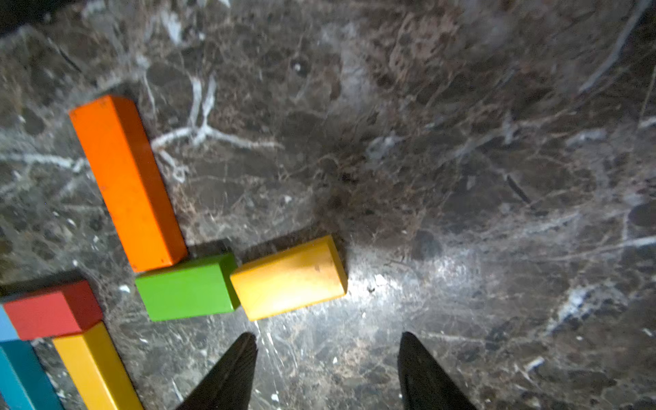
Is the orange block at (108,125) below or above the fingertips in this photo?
Above
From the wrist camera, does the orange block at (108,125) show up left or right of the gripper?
Left
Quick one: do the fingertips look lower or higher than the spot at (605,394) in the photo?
Higher
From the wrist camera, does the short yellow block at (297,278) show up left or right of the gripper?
Left
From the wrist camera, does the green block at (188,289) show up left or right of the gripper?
Left
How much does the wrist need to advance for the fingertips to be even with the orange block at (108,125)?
6.2 centimeters
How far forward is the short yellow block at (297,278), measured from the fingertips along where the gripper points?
3.1 centimeters
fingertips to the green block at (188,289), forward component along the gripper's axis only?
3.8 centimeters
